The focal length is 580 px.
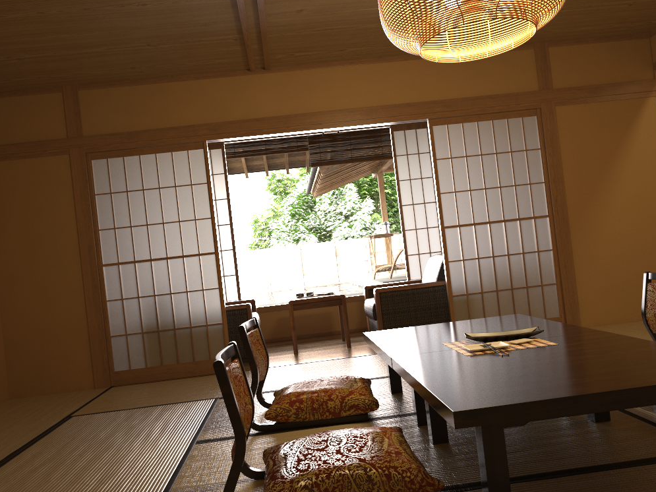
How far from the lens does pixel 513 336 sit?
8.86 ft

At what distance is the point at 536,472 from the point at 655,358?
1.86 ft

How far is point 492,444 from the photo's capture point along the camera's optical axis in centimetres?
175

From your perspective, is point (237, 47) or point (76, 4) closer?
point (76, 4)

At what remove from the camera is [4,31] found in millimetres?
3718

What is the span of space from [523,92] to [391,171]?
247 inches

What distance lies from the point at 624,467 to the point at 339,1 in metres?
3.14

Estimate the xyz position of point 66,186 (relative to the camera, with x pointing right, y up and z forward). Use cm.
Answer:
(-215, 48, 480)

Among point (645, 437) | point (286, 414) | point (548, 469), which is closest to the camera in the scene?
point (548, 469)

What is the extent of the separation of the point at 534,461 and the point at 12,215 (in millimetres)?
4372

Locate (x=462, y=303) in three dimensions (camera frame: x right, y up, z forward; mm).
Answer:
(1780, -756, 7739)

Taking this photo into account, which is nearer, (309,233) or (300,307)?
(300,307)

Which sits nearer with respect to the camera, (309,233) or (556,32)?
(556,32)

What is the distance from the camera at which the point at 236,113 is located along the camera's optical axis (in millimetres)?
4919

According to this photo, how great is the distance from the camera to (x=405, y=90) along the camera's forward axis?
502 cm

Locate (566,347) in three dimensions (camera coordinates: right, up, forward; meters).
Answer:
(0.98, -0.42, 2.40)

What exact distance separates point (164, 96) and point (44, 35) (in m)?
1.15

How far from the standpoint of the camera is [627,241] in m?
5.11

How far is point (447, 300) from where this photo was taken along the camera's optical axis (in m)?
5.33

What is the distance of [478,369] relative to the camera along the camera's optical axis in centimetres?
216

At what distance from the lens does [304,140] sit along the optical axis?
670 cm

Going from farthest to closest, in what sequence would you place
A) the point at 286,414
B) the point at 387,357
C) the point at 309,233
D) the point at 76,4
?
the point at 309,233
the point at 76,4
the point at 286,414
the point at 387,357

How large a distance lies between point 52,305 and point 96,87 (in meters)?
1.83
